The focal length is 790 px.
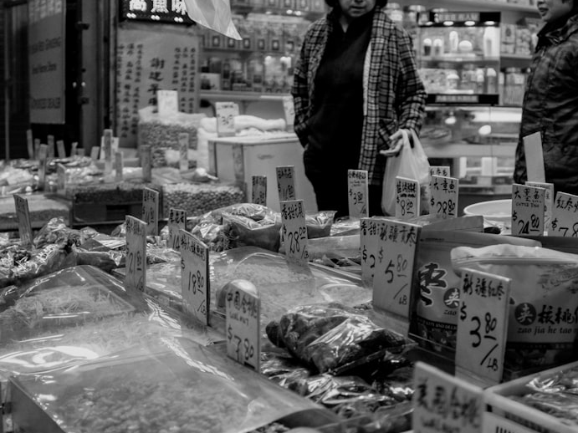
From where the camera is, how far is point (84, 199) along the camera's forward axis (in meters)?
3.24

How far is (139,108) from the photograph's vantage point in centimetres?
520

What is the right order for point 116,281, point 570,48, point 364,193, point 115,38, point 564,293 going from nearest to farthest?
1. point 564,293
2. point 116,281
3. point 364,193
4. point 570,48
5. point 115,38

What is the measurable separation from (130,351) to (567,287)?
0.61 metres

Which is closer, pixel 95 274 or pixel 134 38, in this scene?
pixel 95 274

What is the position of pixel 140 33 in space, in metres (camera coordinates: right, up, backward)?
(-0.95, 1.18, -5.10)

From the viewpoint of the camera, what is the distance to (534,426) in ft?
2.87

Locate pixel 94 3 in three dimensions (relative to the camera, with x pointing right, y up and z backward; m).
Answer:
(-1.27, 1.39, -5.21)

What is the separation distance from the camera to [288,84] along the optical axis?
555 centimetres

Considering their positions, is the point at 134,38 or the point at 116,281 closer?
the point at 116,281

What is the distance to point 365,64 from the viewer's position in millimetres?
3070

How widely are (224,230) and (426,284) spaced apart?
84 cm

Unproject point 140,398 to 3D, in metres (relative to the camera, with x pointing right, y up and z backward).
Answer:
(-0.18, -0.22, -0.97)

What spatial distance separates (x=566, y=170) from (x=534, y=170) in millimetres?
1041

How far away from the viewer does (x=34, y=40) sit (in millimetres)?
5678

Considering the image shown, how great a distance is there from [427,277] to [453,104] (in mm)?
3421

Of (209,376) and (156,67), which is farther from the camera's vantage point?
(156,67)

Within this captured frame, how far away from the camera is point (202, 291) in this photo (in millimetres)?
1315

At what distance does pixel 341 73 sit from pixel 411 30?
298cm

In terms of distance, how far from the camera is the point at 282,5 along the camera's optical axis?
5391mm

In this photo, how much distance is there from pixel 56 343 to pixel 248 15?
14.4ft

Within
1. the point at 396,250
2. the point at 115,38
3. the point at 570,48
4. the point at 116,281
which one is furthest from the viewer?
the point at 115,38

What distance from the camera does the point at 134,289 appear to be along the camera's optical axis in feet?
5.09
